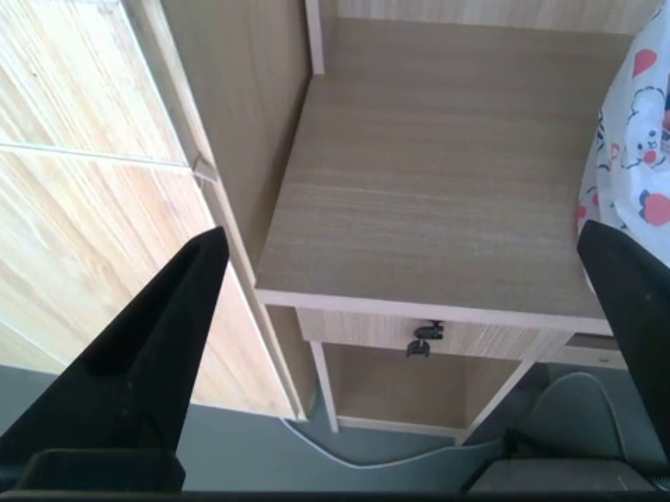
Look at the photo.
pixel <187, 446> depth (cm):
103.4
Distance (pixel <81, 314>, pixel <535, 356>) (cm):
61.5
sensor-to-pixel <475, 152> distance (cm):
52.8
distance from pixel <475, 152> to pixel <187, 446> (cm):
88.8
